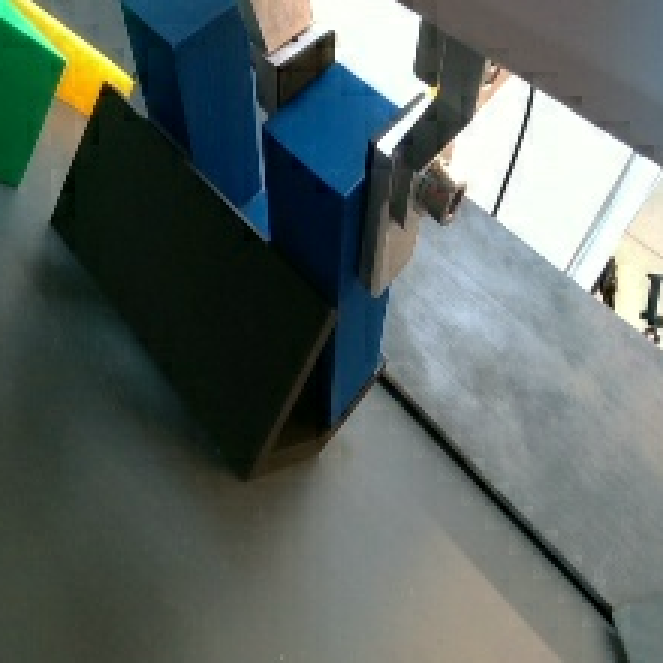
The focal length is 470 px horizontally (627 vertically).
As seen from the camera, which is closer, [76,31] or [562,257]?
[76,31]

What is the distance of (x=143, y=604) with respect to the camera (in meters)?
0.090

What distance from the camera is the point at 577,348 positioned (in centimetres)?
40.5

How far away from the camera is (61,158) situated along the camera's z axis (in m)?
0.255

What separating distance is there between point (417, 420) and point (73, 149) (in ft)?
0.905

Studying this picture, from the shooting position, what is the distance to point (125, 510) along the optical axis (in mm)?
104

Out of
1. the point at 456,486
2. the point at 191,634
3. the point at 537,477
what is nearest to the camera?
the point at 191,634

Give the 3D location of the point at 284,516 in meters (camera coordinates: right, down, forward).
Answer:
(-0.015, 0.043, 0.147)

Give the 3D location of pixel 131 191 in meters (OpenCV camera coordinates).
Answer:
(-0.073, -0.039, 0.168)

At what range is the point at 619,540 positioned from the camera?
32.9 centimetres

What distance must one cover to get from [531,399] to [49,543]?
1.171 feet

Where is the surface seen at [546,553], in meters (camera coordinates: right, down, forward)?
(0.144, 0.111, 0.324)

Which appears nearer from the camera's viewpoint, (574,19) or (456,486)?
(574,19)

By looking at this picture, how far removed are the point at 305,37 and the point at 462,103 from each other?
2.05 inches

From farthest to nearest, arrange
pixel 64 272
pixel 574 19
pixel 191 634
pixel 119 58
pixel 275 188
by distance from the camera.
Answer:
pixel 119 58, pixel 64 272, pixel 275 188, pixel 191 634, pixel 574 19

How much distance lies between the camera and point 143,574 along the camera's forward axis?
0.313ft

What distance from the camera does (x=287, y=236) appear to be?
14.0 cm

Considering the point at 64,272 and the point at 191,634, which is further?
the point at 64,272

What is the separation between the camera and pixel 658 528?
1.104 feet

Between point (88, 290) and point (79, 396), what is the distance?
0.055 meters

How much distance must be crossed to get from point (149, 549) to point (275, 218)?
0.076 m

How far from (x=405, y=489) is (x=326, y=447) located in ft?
0.169

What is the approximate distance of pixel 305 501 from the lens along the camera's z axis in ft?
0.534
